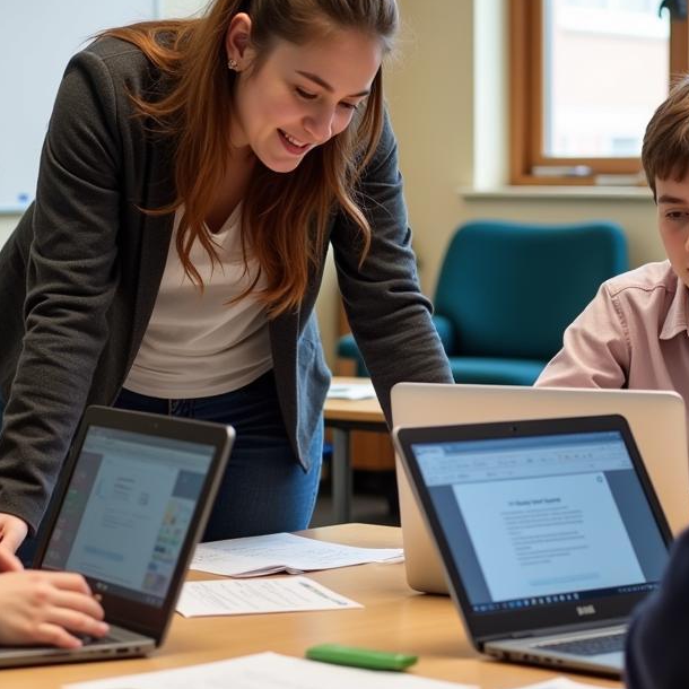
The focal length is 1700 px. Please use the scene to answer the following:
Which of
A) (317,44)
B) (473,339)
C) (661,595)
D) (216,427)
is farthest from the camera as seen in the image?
(473,339)

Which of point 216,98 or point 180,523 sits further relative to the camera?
point 216,98

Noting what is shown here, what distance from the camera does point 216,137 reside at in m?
2.02

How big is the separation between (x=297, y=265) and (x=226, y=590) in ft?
1.46

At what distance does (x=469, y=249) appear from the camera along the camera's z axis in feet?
18.6

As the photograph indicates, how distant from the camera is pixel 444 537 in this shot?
157cm

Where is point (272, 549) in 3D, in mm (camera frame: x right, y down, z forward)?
(-87, 248, 2070)

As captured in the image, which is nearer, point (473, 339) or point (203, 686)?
point (203, 686)

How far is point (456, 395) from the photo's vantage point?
1.83 meters

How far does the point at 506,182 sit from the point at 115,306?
167 inches

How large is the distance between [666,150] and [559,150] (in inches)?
158

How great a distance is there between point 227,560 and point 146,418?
44cm

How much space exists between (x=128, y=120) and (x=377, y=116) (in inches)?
13.1

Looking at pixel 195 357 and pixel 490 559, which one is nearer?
pixel 490 559

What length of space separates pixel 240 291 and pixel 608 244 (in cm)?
344

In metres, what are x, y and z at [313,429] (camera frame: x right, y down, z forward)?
(-0.04, 0.11, 2.21)

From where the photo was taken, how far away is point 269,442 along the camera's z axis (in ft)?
7.01

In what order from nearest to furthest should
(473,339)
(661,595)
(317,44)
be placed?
(661,595)
(317,44)
(473,339)

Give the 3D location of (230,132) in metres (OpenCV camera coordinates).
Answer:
(-0.14, -0.26, 2.05)

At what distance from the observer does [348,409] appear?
345 cm

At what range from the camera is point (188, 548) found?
1522mm

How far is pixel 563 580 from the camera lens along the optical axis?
63.7 inches

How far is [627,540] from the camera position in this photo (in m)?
1.67
